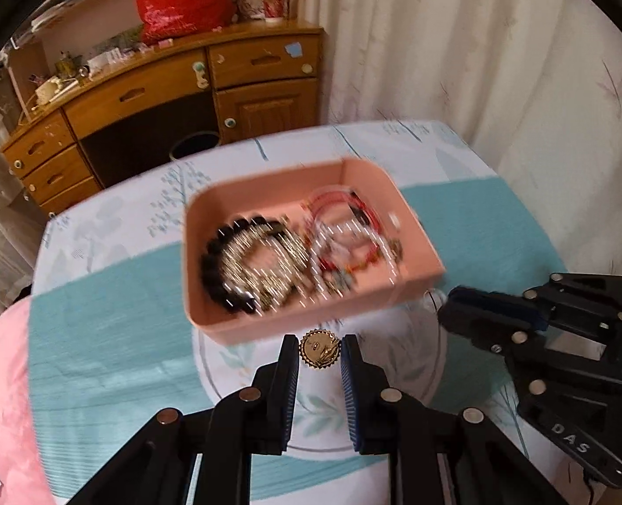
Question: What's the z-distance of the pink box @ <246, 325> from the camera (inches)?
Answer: 6 in

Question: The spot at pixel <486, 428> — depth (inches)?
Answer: 2 in

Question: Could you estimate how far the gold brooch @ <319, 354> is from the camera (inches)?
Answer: 5 in

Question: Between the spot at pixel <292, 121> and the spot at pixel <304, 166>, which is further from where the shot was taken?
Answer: the spot at pixel <292, 121>

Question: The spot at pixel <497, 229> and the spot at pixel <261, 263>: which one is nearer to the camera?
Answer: the spot at pixel <261, 263>

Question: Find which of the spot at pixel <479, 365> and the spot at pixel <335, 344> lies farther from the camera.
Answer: the spot at pixel <479, 365>

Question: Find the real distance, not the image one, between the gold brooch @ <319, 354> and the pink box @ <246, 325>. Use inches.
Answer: 2 in

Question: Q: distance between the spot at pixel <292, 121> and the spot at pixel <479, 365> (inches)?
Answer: 36 in

